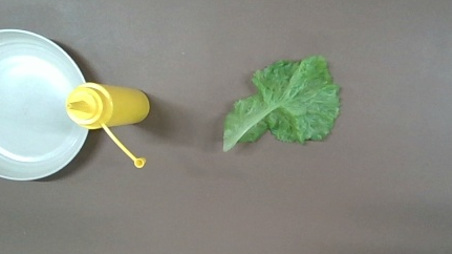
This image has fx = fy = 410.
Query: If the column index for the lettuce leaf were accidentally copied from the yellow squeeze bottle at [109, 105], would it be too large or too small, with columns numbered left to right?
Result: Too small
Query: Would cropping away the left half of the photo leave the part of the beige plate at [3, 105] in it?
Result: No
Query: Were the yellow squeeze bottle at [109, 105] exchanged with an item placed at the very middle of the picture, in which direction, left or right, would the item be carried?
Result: Left
